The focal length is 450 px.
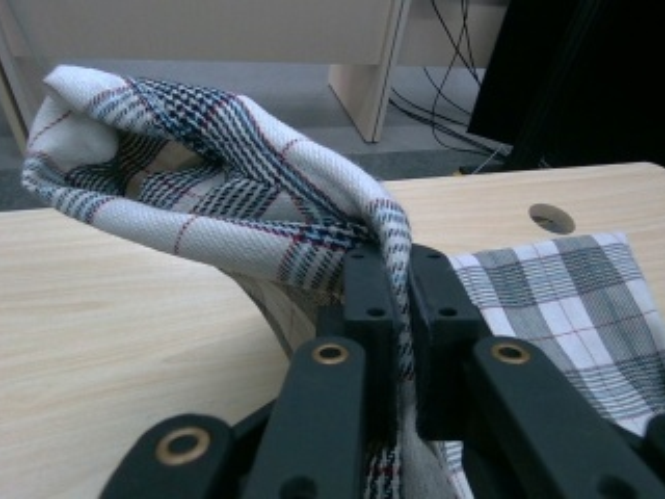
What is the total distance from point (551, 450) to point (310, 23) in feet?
5.215

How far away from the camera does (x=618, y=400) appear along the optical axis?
30.0 cm

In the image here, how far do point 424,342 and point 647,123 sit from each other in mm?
1525

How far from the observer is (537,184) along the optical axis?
512mm

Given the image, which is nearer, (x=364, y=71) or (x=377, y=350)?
(x=377, y=350)

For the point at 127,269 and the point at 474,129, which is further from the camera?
the point at 474,129

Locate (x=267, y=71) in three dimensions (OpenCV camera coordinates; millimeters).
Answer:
(-321, -882, 2252)

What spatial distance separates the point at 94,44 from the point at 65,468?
1406 millimetres

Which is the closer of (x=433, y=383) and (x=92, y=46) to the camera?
(x=433, y=383)

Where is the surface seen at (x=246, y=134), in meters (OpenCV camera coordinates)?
(-0.022, -0.030, 0.119)

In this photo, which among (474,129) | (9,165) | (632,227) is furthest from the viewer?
(474,129)

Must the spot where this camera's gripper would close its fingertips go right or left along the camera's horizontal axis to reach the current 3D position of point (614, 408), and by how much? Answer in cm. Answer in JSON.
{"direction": "right", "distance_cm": 17.7}

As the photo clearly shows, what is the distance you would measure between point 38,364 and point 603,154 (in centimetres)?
158.4

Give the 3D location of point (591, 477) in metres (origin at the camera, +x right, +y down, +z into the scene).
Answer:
(0.027, 0.024, 0.046)

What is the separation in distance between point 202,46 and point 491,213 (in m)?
1.251

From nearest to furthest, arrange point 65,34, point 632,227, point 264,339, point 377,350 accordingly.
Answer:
1. point 377,350
2. point 264,339
3. point 632,227
4. point 65,34

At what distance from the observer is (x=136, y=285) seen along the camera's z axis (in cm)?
33.7

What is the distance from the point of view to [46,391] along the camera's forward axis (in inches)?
10.70

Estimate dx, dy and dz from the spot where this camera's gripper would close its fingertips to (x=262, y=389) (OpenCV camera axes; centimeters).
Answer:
(-5.9, 8.1, 17.4)

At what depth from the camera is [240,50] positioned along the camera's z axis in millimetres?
1448

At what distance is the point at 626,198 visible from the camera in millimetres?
514

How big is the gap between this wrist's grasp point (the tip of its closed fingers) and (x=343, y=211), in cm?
2.2

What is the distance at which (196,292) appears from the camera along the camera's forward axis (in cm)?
33.8

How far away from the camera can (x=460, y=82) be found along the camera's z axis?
7.643ft

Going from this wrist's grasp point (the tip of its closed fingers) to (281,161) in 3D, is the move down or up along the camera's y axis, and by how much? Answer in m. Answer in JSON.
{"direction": "up", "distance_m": 0.031}

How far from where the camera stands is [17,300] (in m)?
0.317

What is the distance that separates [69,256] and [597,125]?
60.73 inches
